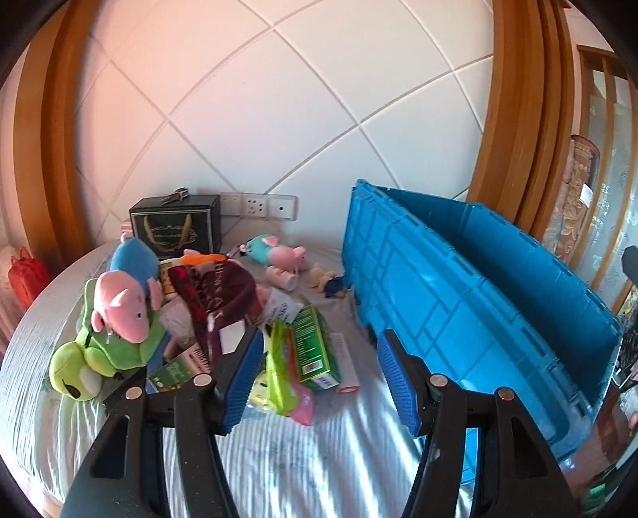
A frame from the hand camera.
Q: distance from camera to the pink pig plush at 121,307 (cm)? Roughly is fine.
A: 25
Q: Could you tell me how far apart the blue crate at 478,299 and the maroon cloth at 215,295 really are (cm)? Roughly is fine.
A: 36
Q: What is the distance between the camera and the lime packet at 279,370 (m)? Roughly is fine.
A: 0.32
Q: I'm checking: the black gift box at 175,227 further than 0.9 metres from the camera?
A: no
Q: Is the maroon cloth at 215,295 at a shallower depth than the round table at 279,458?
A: no
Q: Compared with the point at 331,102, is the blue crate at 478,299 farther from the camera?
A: no
